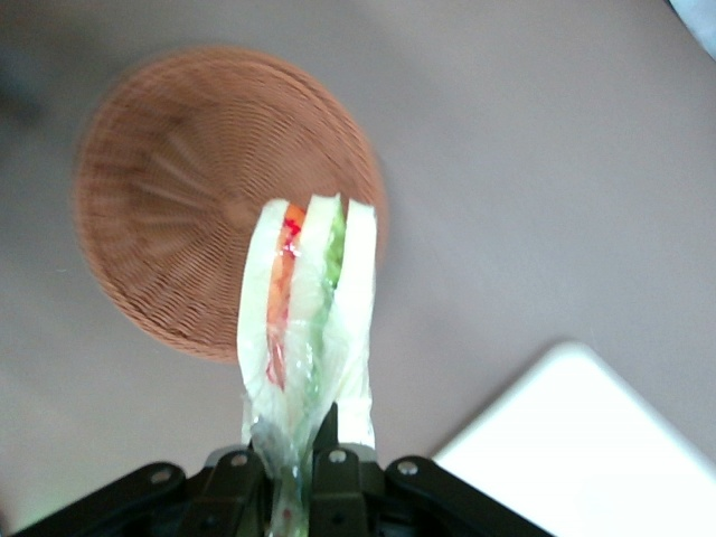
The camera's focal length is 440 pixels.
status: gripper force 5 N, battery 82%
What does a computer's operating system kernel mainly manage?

Hardware resources and running processes

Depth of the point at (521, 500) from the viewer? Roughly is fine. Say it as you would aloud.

Five hundred thirty-four millimetres.

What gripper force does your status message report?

5 N

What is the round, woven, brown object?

A wicker basket

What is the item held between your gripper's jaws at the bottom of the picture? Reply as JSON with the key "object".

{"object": "wrapped sandwich"}

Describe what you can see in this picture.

A black gripper holds a plastic-wrapped sandwich above a grey surface, with a round wicker basket and a white object with a rounded corner nearby.

